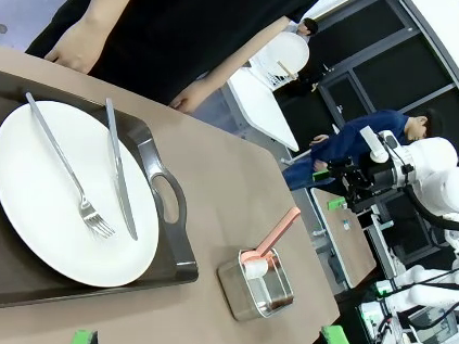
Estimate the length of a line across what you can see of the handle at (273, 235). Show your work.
Actual size ≈ 10.8 cm
Endpoints: (258, 254), (298, 208)
Size in pixels = √((298 - 258)² + (254 - 208)²) = 61 px
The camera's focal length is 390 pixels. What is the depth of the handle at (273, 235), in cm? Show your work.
Depth = focal length · actual size / size in pixels = 390 · 10.8 / 61 = 69.0 cm
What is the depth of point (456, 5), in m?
3.250
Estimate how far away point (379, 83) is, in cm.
405.8
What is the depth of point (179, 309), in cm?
56.0
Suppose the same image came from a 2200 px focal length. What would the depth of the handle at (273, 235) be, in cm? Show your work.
Depth = focal length · actual size / size in pixels = 2200 · 10.8 / 61 = 389.5 cm
